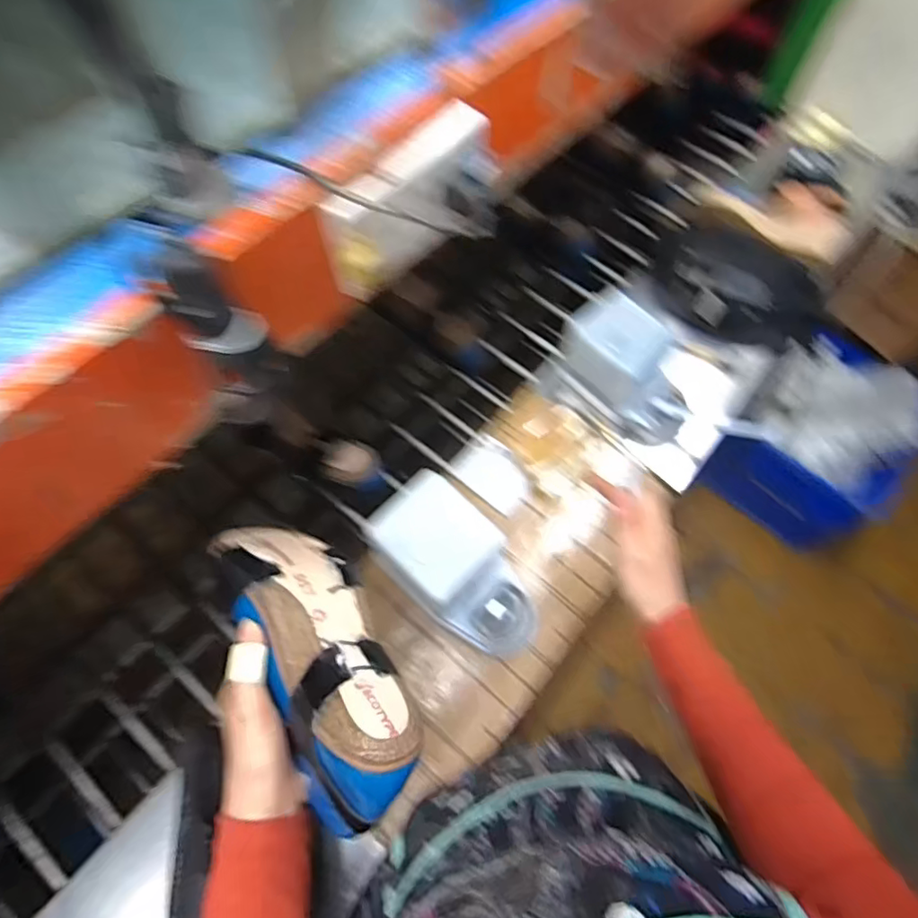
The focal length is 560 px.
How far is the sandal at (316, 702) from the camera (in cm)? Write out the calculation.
Opposite edges: (245, 526), (376, 826)
Physical span ~ 23.4 cm
Span in the image = sqrt((376 - 245)**2 + (826 - 526)**2) = 327 px
Distance = focal length * physical span / span in the image = 560 * 23.4 / 327 = 40.1 cm
